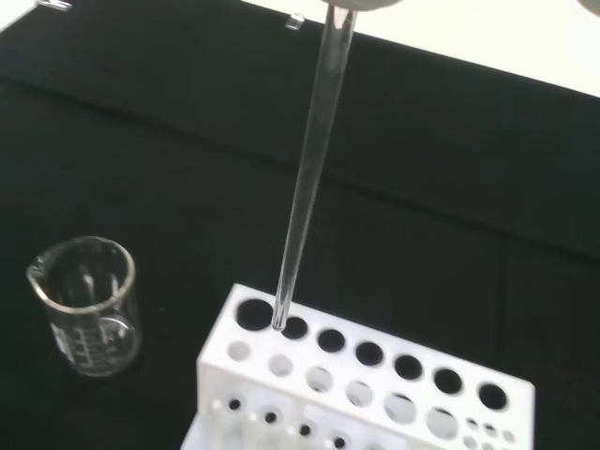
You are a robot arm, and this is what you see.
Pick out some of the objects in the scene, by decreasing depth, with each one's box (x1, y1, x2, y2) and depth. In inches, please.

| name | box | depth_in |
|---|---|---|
| small clear glass object | [285, 13, 305, 31] | 35.5 |
| small clear glass object | [26, 236, 142, 377] | 18.3 |
| white test tube rack | [182, 285, 534, 450] | 15.7 |

